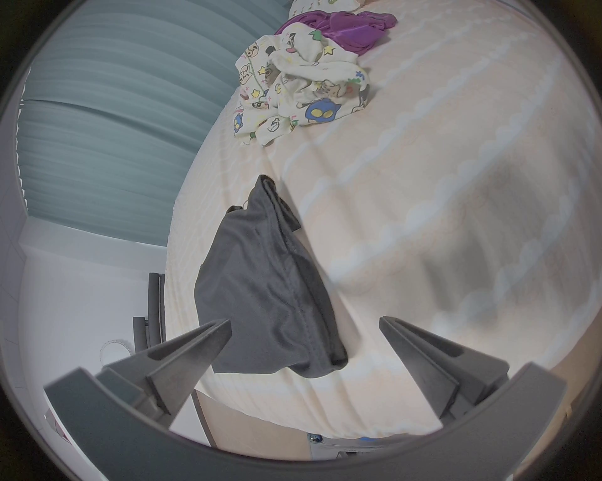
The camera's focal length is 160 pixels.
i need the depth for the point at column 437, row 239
0.095 metres
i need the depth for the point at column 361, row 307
0.121 metres
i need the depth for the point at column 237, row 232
0.229 metres
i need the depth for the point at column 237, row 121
0.267 metres
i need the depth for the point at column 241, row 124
0.261 metres
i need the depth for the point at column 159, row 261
1.928 metres
